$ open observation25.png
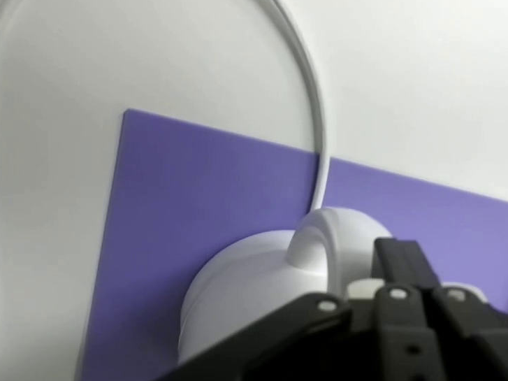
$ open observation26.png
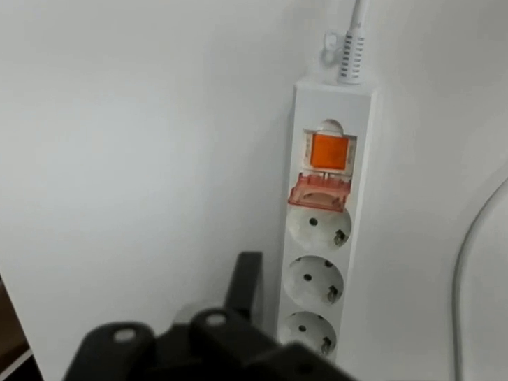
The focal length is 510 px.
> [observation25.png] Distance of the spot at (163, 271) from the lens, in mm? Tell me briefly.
Approximately 335 millimetres.
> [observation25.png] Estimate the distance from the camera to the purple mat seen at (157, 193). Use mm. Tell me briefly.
Roughly 319 millimetres from the viewpoint.
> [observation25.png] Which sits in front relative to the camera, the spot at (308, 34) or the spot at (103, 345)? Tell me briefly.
Going with the spot at (308, 34).
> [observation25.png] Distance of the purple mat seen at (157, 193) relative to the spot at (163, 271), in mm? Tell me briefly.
Looks like 53 millimetres.
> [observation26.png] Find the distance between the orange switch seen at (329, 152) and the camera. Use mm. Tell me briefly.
Its depth is about 307 millimetres.
